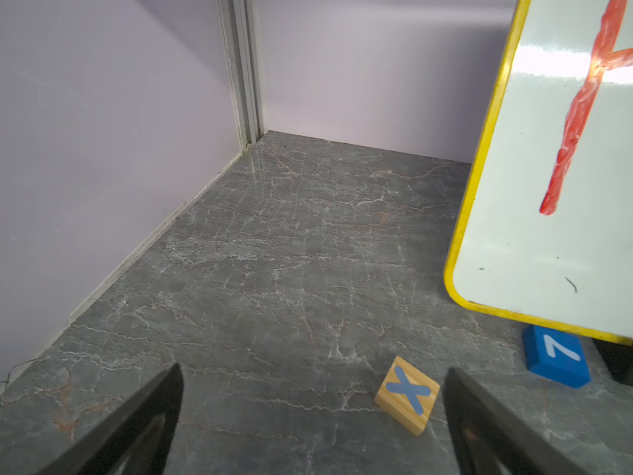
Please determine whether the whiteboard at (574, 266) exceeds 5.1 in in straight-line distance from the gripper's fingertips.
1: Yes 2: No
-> 1
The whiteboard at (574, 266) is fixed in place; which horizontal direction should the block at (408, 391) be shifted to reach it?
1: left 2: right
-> 2
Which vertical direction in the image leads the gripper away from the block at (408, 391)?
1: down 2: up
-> 2
